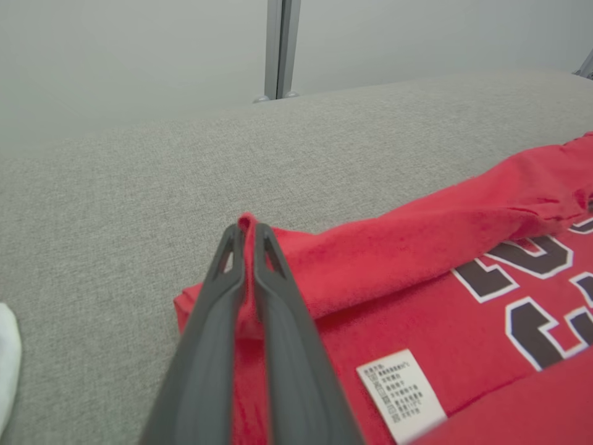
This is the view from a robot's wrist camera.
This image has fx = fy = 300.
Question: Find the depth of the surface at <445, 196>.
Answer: Somewhere near 204 mm.

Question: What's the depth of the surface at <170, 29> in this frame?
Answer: Roughly 469 mm.

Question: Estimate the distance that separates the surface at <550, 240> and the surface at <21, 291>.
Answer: Just about 304 mm.

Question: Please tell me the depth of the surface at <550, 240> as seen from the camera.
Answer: Depth: 199 mm.

